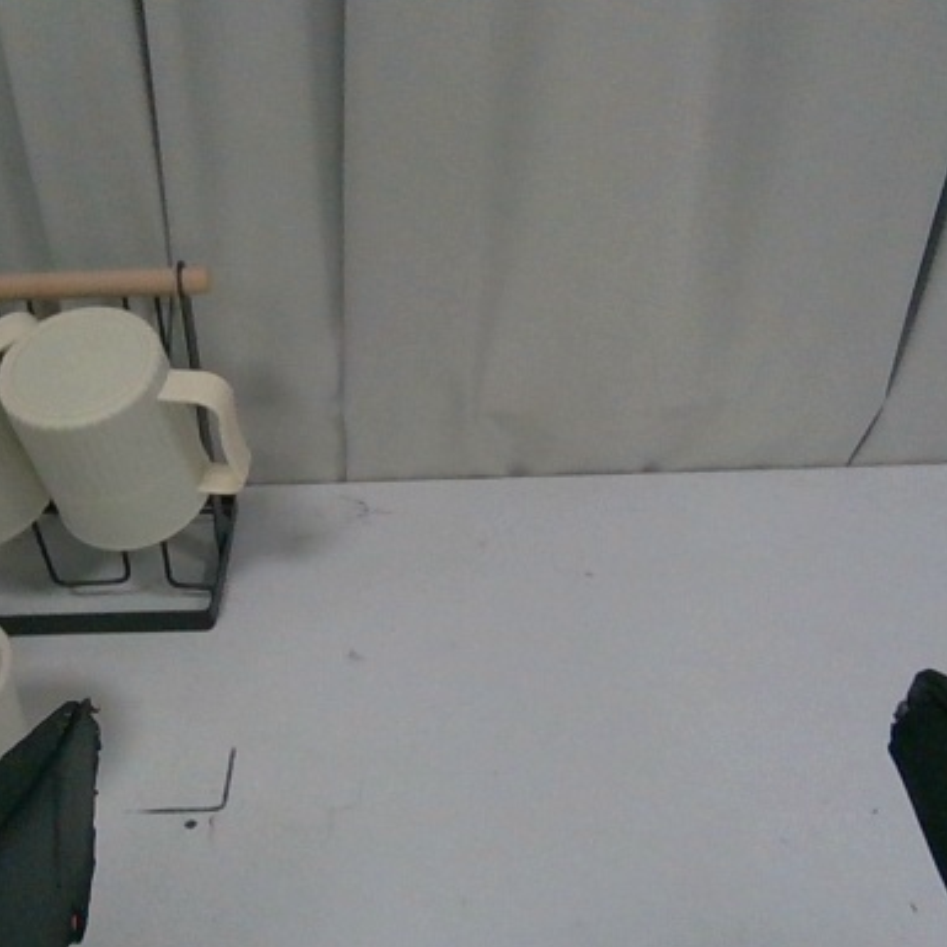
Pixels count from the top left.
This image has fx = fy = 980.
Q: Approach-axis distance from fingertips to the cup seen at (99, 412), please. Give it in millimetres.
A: 308 mm more.
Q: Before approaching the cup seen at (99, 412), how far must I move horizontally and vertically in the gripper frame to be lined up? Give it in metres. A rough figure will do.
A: The gripper should go 0.13 m to the left and 0.12 m down.
